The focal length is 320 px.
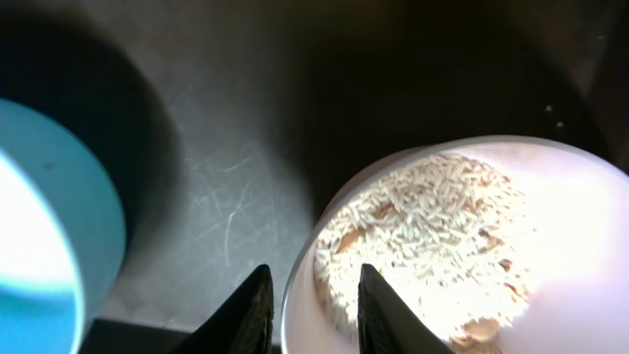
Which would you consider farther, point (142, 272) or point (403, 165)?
point (142, 272)

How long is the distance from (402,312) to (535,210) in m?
0.094

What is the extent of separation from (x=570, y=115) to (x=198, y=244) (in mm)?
163

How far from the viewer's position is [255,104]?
12.3cm

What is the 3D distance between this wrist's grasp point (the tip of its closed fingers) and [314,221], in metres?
0.044

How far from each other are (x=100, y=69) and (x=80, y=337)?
0.304 ft

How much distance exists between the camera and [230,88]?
122 millimetres

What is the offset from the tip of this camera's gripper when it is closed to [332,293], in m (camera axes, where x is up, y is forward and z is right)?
(-0.016, 0.043, 0.009)

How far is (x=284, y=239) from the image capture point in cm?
13.8

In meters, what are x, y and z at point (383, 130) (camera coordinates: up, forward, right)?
(0.018, 0.127, 0.029)

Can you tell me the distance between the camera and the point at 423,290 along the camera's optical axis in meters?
0.138

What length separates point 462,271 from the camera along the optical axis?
135 millimetres

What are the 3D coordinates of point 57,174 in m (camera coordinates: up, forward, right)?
(0.000, 0.103, -0.082)

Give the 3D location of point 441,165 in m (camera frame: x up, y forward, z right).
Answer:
(0.004, 0.125, 0.051)

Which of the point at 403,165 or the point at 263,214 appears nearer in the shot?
the point at 403,165

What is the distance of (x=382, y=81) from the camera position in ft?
0.401

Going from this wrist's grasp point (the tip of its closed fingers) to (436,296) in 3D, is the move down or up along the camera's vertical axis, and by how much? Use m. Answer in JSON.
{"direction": "down", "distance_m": 0.018}

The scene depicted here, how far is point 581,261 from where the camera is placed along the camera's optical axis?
0.121 metres

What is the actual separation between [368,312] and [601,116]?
126 millimetres

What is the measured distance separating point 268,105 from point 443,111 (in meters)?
0.069

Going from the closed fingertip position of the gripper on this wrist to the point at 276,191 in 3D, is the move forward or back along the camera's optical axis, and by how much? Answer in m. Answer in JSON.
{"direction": "forward", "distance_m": 0.038}

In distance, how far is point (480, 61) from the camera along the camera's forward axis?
0.121m

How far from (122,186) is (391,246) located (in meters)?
0.114

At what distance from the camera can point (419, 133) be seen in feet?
0.418
